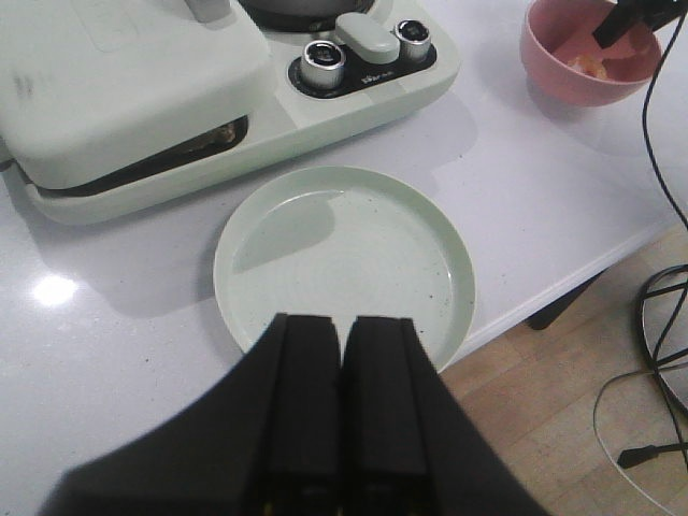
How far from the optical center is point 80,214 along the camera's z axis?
33.2 cm

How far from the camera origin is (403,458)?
2.86 inches

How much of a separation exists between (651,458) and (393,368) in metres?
1.36

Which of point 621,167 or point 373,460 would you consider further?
point 621,167

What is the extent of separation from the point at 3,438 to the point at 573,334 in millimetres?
1267

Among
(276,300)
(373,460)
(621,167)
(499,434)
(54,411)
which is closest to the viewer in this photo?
(373,460)

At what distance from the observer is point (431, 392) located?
0.291 feet

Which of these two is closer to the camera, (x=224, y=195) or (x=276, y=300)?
(x=276, y=300)

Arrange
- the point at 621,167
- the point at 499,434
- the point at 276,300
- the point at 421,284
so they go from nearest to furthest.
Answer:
1. the point at 276,300
2. the point at 421,284
3. the point at 621,167
4. the point at 499,434

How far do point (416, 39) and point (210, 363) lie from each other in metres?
0.29

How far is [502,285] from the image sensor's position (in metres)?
0.41

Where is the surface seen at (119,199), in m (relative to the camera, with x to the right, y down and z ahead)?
(-0.143, -0.022, 0.336)

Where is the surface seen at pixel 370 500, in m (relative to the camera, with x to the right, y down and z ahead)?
(0.003, 0.035, 0.071)

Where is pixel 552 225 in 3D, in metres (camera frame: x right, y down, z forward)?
(0.176, -0.008, 0.449)

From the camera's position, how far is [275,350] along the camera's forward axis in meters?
0.10

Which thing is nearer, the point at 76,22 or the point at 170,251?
the point at 76,22

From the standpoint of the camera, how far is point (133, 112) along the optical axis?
30.5 cm

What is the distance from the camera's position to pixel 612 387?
125.4cm

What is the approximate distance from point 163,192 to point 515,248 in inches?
10.76

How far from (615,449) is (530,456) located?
20.4cm

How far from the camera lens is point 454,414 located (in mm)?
83

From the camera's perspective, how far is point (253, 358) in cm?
9.4

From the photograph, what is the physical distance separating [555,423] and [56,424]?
1.13m
